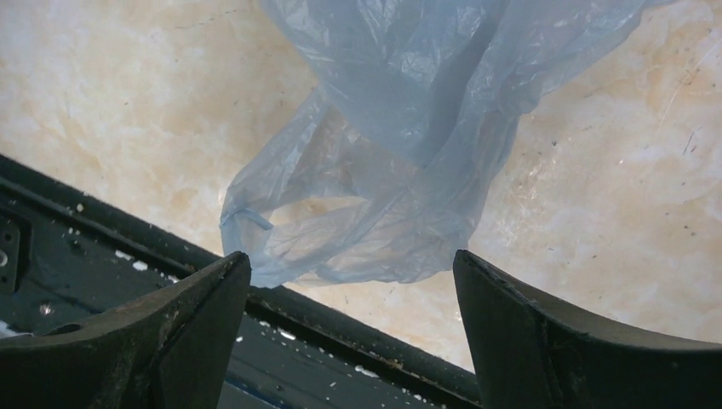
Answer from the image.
Tell me which of the bag @ column 409, row 128 and the spot at pixel column 400, row 344 sits nearer to the lens. the bag @ column 409, row 128
At what distance from the camera does the spot at pixel column 177, row 89 appear? about 9.5 inches
How far from the camera would you say the spot at pixel column 498, row 53 is? about 7.8 inches
Find the distance between the spot at pixel column 274, row 306 and the camera. about 10.5 inches
Determine the distance from the spot at pixel column 177, row 89 to the bag @ column 409, row 128. about 6.1 inches
Check whether the distance from the camera to the spot at pixel column 558, row 94 is below 11 inches. True or false? true
The spot at pixel column 491, row 80 is how far from the camera? about 7.9 inches
At what distance from the camera does the spot at pixel column 528, row 271 appear? about 8.9 inches
